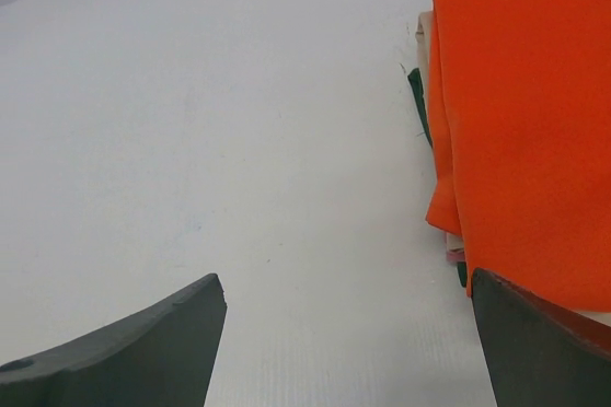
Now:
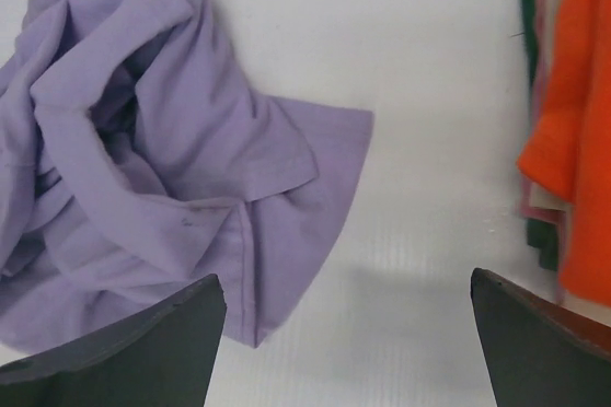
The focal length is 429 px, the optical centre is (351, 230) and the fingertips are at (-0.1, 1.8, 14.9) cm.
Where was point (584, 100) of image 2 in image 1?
[451, 162]
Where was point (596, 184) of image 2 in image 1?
[468, 215]
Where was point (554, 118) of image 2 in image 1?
[443, 182]
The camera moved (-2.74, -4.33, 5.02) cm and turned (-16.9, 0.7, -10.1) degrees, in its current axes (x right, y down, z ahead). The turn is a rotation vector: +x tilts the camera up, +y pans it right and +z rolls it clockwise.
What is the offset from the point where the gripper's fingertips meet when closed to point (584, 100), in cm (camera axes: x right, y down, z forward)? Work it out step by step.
Match in image 1: (451, 162)
Lens distortion: small
Corrected for the turn = (451, 162) rotated by (16.9, -0.7, 10.1) degrees = (477, 44)
Shift in x = 477 - 584 = -107 px
Pixels from centre = 477 - 351 = 126 px
Depth = (focal length * move right - pixels from centre * move ahead) / shift = (429 * (-2.74) - 126 * 5.02) / (-107) = (-1175.46 - 632.52) / (-107) = -1807.98 / (-107) = 16.9 cm
Right of the camera = (x - centre x) * depth / focal length = (584 - 351) * 16.9 / 429 = 9.2 cm
Down from the camera = (y - centre y) * depth / focal length = (100 - 230) * 16.9 / 429 = -5.1 cm
Offset = (right, down, depth) - fingertips = (9.2, -5.1, 16.9) - (-0.1, 1.8, 14.9) = (9.3, -6.9, 2.0) cm
Would closing now pinch that exact spot? no
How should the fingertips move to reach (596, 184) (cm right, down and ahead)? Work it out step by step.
Match in image 1: (468, 215)
Lens distortion: small
Corrected for the turn = (468, 215) rotated by (16.9, -0.7, 10.1) degrees = (480, 106)
Shift in x = 480 - 596 = -116 px
Pixels from centre = 480 - 351 = 129 px
Depth = (focal length * move right - pixels from centre * move ahead) / shift = (429 * (-2.74) - 129 * 5.02) / (-116) = (-1175.46 - 647.58) / (-116) = -1823.04 / (-116) = 15.7 cm
Right of the camera = (x - centre x) * depth / focal length = (596 - 351) * 15.7 / 429 = 9.0 cm
Down from the camera = (y - centre y) * depth / focal length = (184 - 230) * 15.7 / 429 = -1.7 cm
Offset = (right, down, depth) - fingertips = (9.0, -1.7, 15.7) - (-0.1, 1.8, 14.9) = (9.1, -3.5, 0.8) cm
Would closing now pinch that exact spot? no
